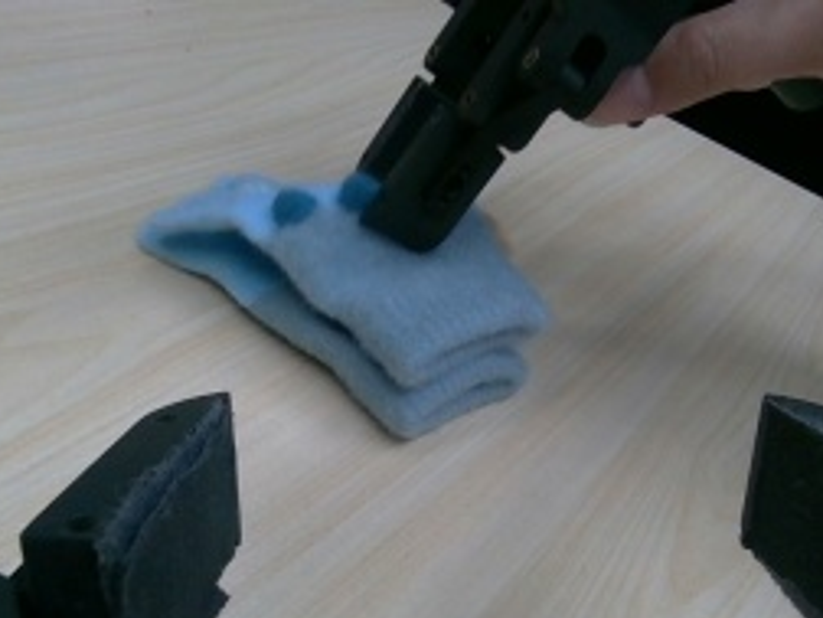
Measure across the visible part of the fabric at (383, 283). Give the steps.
True size ≈ 11.3 cm
Opposite edges: (239, 177), (520, 385)
Size in the image = sqrt((520 - 239)^2 + (385 - 177)^2) = 350 px
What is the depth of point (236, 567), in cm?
16.5
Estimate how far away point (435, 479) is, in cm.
19.9
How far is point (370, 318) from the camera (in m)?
0.198
